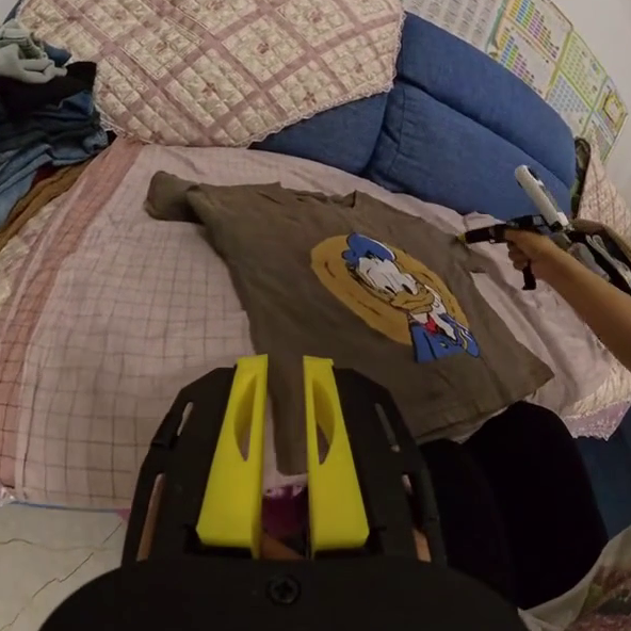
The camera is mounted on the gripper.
<question>How far off is the surface at (538, 340) from whoever took this picture?</question>
<answer>approximately 868 millimeters</answer>
<question>How far off is the surface at (387, 146) from whoever took this picture?</question>
<answer>approximately 1350 millimeters</answer>
<question>How far off is the surface at (158, 330) from whoever took this picture?</question>
<answer>approximately 439 millimeters</answer>
<question>How far off is the surface at (340, 200) from whoever took this picture?</question>
<answer>approximately 1050 millimeters</answer>
<question>How far off is the surface at (453, 156) from whoever took this picture?</question>
<answer>approximately 1375 millimeters</answer>
<question>How far off is the surface at (49, 224) from whoever took this picture?</question>
<answer>approximately 546 millimeters</answer>
<question>How far off is the surface at (55, 350) from whoever took this picture?</question>
<answer>approximately 349 millimeters</answer>
